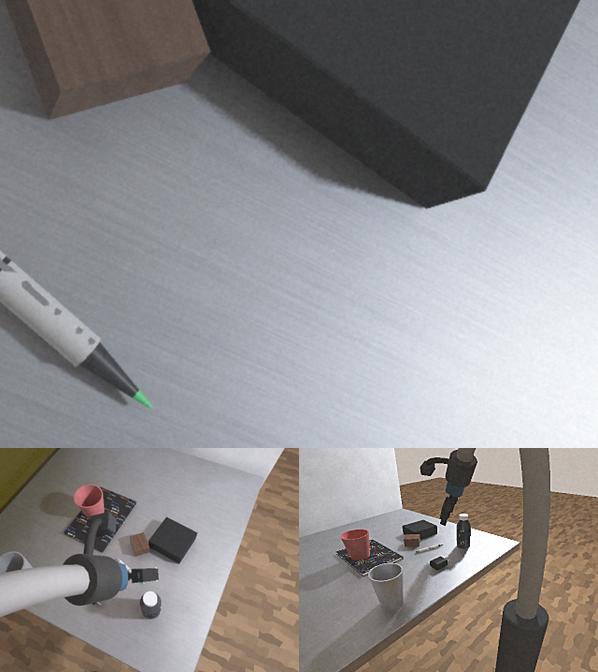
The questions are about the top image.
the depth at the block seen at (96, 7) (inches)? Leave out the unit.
8.9
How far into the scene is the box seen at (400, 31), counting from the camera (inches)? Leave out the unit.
10.0
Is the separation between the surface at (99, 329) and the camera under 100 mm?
No.
